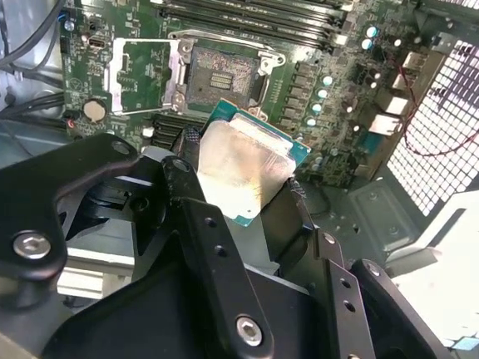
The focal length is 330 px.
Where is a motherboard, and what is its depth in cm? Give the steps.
Pixel: (303, 58)
Endpoints: (65, 88), (407, 88)
Size in the image = 407 - 65 = 342 px
Real size: about 30.8 cm
Depth = focal length * real size / size in the image = 330 * 30.8 / 342 = 29.7 cm
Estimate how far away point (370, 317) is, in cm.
10.1
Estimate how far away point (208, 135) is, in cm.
13.5
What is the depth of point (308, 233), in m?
0.122
